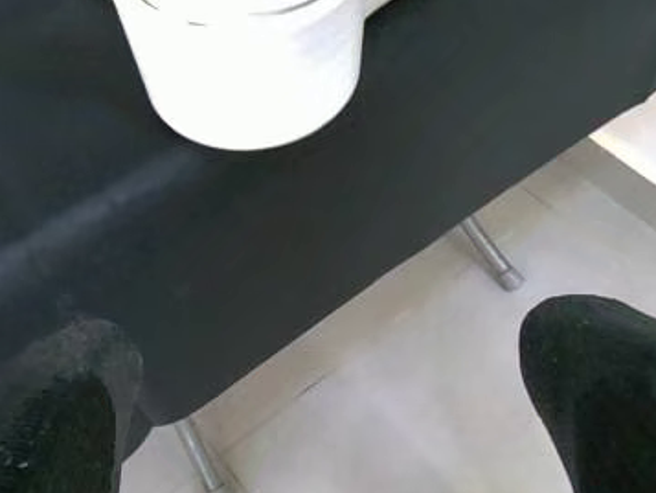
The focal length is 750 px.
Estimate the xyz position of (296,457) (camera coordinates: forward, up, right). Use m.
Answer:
(0.899, -0.253, -0.039)

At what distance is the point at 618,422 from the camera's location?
3.16 inches

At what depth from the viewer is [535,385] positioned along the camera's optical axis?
0.101 m

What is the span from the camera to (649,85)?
1.373 feet

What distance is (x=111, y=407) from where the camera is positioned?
8.9 cm

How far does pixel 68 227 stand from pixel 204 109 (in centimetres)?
6.7

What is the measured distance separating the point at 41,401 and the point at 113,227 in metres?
0.177

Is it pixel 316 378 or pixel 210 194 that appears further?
pixel 316 378

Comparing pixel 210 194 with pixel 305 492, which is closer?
pixel 210 194

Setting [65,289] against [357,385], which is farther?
[357,385]

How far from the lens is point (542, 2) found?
0.306 metres

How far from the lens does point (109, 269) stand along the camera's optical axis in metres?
0.252

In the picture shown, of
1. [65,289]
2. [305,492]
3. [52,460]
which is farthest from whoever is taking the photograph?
[305,492]

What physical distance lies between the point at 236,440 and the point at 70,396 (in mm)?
867

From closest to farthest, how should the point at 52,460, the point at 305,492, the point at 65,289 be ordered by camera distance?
the point at 52,460
the point at 65,289
the point at 305,492

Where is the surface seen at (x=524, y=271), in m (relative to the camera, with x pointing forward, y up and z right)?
(1.031, -0.034, 0.264)

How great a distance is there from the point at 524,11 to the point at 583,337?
0.793 feet

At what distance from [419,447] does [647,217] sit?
0.455m

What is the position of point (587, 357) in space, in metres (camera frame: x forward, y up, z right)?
(0.088, -0.013, 0.030)

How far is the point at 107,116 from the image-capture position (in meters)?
0.257

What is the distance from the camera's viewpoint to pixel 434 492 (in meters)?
0.882

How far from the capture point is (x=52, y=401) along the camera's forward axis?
76 mm

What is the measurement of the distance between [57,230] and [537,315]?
7.04 inches
